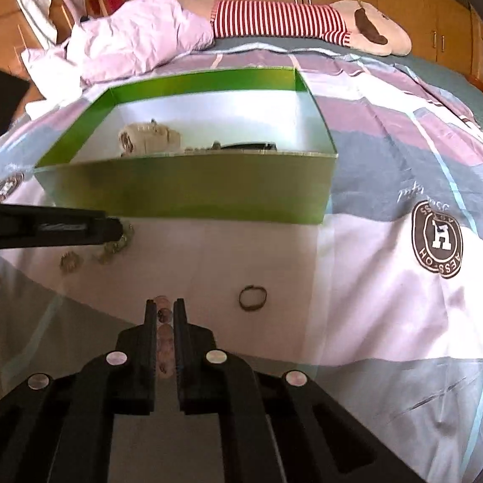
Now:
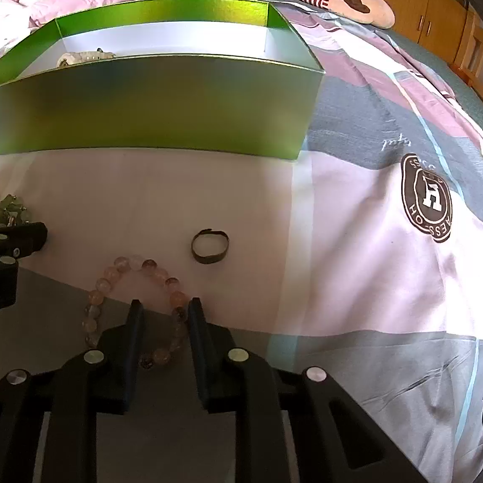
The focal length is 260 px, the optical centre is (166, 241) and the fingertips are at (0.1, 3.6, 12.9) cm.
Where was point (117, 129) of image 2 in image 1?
[177, 205]
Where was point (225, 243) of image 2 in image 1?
[263, 295]
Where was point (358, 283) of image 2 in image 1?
[369, 321]
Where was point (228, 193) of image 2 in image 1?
[266, 257]
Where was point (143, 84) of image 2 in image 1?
[199, 174]
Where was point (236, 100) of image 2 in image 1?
[270, 184]
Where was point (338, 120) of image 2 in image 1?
[359, 178]
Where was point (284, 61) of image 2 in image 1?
[306, 147]
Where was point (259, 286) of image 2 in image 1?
[288, 327]
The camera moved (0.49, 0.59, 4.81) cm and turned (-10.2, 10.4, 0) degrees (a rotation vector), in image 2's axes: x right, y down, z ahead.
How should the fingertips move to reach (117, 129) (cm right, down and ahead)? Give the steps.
Match in image 1: (177, 205)
Lens distortion: too large to triangulate
Estimated depth ≈ 16.3 cm
Right of the camera ≈ -3.3 cm
Down from the camera ≈ -7.6 cm
Offset = (right, down, depth) - fingertips = (-3.3, -7.6, 16.3) - (0.1, 3.6, 12.9) = (-3.4, -11.2, 3.4) cm
Between the fingers? no
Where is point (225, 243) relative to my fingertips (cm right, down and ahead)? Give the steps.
Match in image 1: (263, 295)
Lens distortion: too large to triangulate
Estimated depth ≈ 13.7 cm
Right of the camera = (x - centre x) · depth / focal length = (225 - 166) · 13.7 / 260 = 3.1 cm
Down from the camera = (y - centre y) · depth / focal length = (243 - 241) · 13.7 / 260 = 0.1 cm
Offset = (right, down, depth) - fingertips = (3.1, 0.1, 13.7) - (0.1, 3.6, 12.9) = (3.0, -3.5, 0.8) cm
Between the fingers? no
